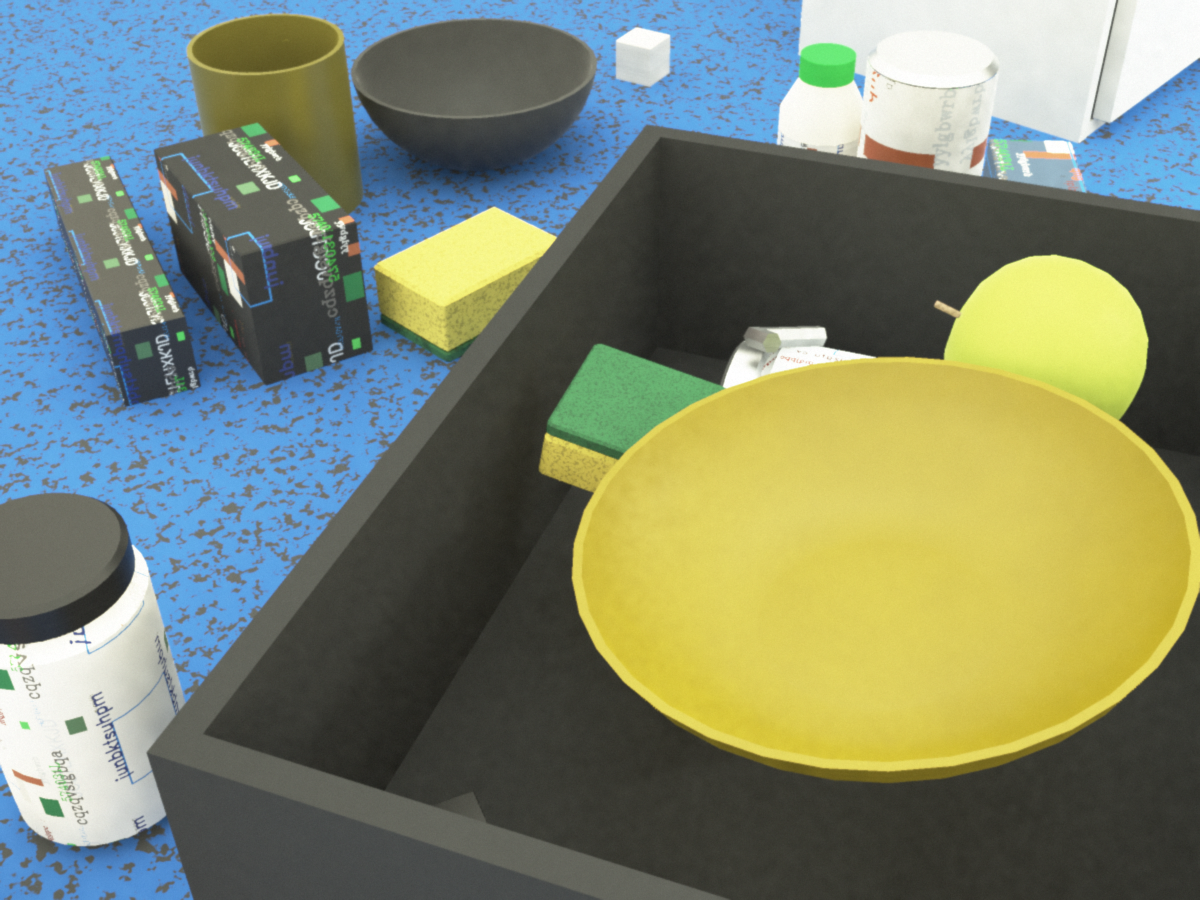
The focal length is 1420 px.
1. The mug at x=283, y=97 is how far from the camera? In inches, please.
30.8 inches.
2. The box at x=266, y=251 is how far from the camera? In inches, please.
26.4 inches.
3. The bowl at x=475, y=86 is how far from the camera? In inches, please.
37.4 inches.
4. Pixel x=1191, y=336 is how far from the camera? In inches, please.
24.5 inches.
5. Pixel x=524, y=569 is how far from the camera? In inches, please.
23.6 inches.
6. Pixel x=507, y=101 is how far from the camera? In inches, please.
37.2 inches.
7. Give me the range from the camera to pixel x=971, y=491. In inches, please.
19.4 inches.
